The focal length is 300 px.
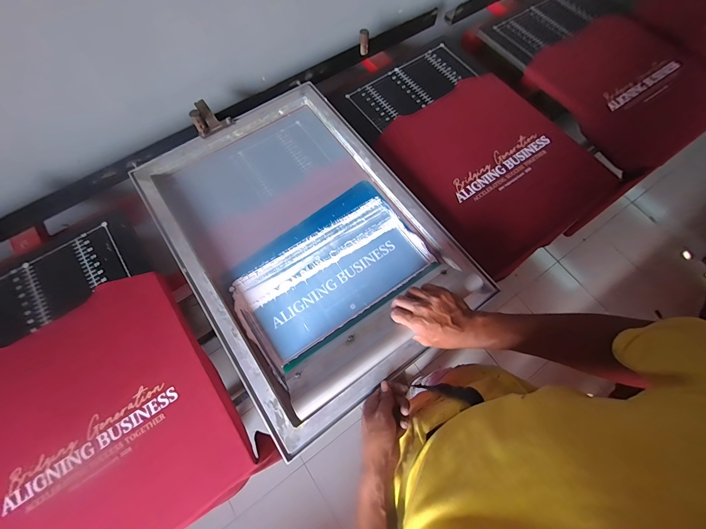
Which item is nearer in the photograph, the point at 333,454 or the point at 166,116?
the point at 166,116

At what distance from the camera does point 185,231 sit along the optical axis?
0.60 metres

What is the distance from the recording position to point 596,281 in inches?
57.68

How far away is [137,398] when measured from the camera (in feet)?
1.66

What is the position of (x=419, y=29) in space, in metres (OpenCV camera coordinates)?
(0.184, -0.650, 0.821)

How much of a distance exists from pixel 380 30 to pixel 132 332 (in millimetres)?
991

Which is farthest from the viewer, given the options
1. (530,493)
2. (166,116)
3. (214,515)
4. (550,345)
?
(214,515)

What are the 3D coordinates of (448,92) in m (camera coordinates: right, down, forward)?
(0.238, -0.429, 0.741)

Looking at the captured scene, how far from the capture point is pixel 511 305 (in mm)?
1384

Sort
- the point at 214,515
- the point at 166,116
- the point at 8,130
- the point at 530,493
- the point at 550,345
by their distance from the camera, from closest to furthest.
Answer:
the point at 530,493
the point at 550,345
the point at 8,130
the point at 166,116
the point at 214,515

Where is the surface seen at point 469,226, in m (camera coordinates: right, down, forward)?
(0.268, -0.089, 0.683)

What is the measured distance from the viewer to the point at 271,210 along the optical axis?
25.26 inches

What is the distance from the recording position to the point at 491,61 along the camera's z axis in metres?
0.84

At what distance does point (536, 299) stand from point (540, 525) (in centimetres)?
135.7

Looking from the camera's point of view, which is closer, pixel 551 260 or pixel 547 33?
pixel 547 33

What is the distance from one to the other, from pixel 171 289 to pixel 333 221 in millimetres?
358

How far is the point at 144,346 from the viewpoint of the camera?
53.3cm

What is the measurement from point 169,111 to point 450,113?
2.385 ft

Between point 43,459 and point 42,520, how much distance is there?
84 millimetres

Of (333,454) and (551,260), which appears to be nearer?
(333,454)

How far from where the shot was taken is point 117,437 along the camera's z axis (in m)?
0.49

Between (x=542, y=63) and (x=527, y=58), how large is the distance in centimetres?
8.0

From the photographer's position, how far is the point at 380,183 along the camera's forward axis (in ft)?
2.12
